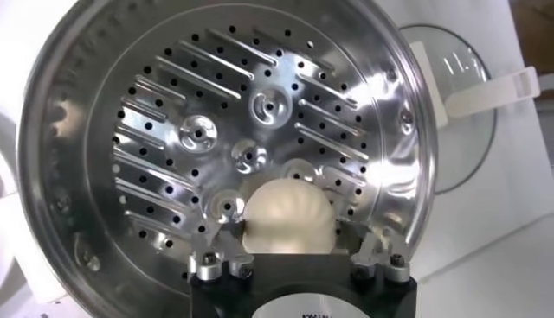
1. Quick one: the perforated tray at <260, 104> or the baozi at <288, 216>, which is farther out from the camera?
the perforated tray
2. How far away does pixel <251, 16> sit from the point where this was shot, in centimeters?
about 27 cm
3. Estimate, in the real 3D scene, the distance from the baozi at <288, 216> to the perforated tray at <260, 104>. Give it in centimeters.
about 11 cm
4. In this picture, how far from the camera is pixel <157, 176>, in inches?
about 10 in
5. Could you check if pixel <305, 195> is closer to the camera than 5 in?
no
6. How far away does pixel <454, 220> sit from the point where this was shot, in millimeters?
about 499 mm
